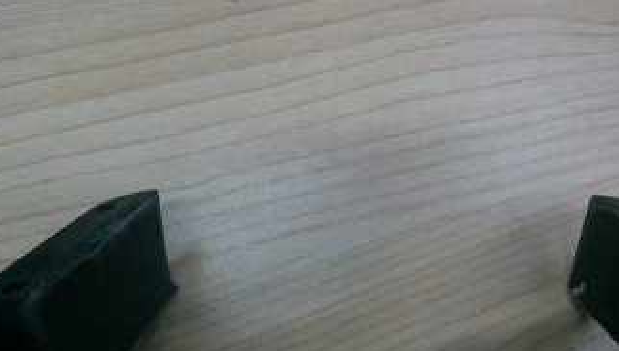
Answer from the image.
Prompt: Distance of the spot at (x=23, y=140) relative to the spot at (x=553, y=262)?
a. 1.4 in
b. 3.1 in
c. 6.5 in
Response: c

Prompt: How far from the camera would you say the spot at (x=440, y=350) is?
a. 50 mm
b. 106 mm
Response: b

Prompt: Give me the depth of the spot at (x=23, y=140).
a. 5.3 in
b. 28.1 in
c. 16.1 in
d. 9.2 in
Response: a

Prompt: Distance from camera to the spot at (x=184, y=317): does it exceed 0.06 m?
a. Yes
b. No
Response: a

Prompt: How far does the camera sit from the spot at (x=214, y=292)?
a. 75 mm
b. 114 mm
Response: b

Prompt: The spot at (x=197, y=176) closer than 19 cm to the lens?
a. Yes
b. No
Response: a

